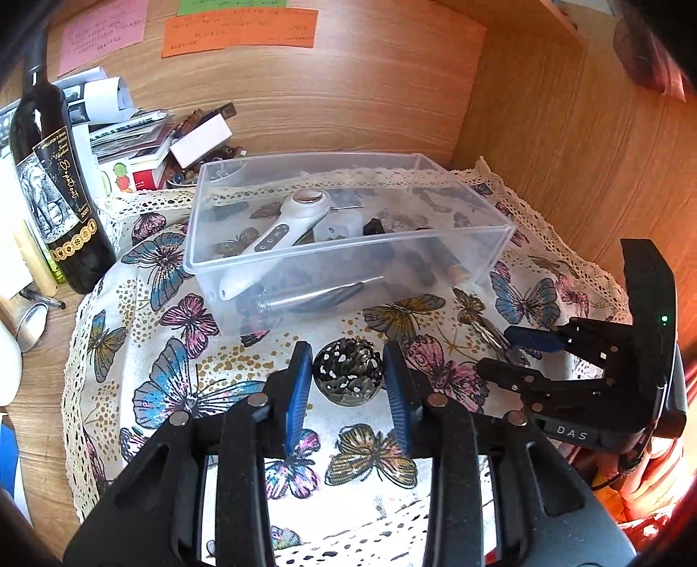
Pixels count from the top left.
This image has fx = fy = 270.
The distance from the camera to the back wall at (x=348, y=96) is 0.340 metres.
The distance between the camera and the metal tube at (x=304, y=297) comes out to 0.173 metres.
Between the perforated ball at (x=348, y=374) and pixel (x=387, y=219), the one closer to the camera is the perforated ball at (x=348, y=374).
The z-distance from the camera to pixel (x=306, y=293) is 0.172 metres.
